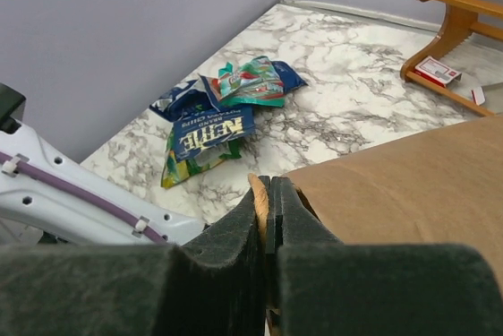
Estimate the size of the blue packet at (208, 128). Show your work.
Physical size ≈ 14.8 cm
Opposite edges: (172, 144), (252, 110)
Size in the image = √((252 - 172)² + (144 - 110)²) = 87 px
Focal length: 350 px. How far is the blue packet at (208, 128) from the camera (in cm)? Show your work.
Depth = focal length × physical size / size in the image = 350 × 14.8 / 87 = 59.5 cm
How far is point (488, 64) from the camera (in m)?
0.598
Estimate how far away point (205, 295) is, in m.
0.041
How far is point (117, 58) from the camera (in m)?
0.772
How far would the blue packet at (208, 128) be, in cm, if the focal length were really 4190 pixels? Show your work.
Depth = focal length × physical size / size in the image = 4190 × 14.8 / 87 = 712.8 cm
